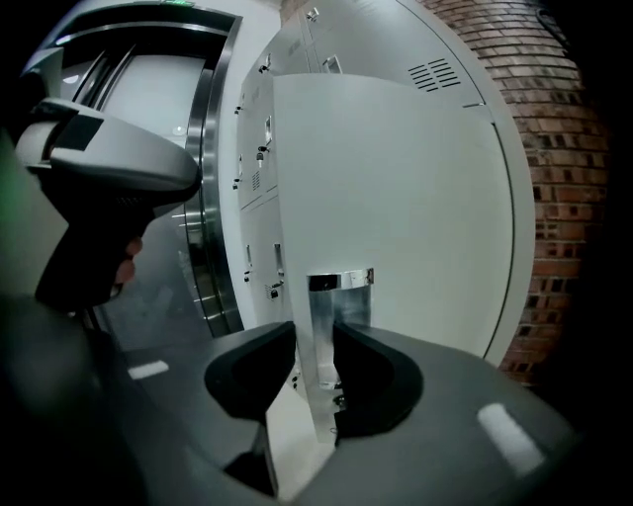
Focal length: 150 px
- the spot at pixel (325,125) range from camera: 257 mm
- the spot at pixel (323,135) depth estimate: 266 mm
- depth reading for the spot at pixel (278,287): 473 mm
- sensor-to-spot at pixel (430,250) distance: 174 mm
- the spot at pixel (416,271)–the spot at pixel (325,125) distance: 324 mm
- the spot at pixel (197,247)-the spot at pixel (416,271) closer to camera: The spot at pixel (416,271)
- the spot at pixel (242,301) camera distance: 703 mm
